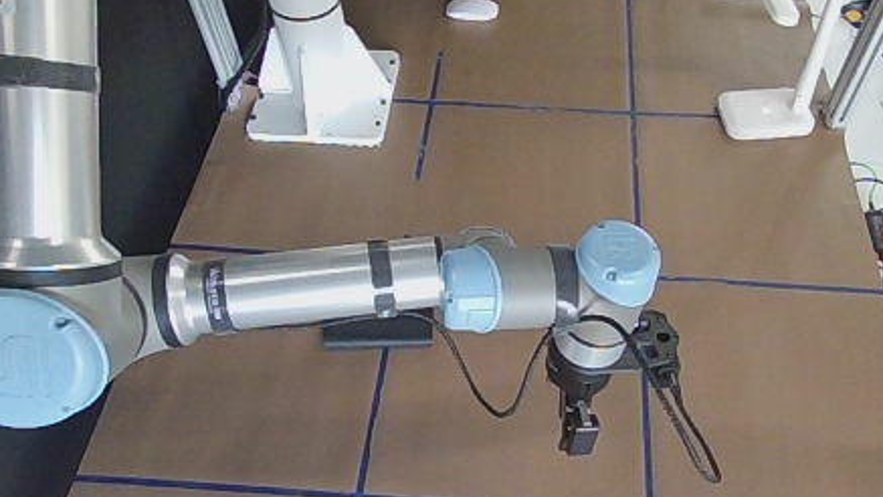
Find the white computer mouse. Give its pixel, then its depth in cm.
(471, 9), 162.8 cm
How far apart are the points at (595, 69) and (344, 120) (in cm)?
52.4
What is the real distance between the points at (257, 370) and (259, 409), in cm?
6.6
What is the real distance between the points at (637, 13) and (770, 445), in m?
1.02
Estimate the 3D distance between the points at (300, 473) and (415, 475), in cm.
16.1
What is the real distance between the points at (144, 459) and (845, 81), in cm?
133.4
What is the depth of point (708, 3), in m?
1.68
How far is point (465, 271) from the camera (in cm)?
64.5
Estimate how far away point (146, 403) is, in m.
1.11
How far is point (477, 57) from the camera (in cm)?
156.8
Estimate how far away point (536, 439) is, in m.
1.07
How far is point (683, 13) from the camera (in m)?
1.65
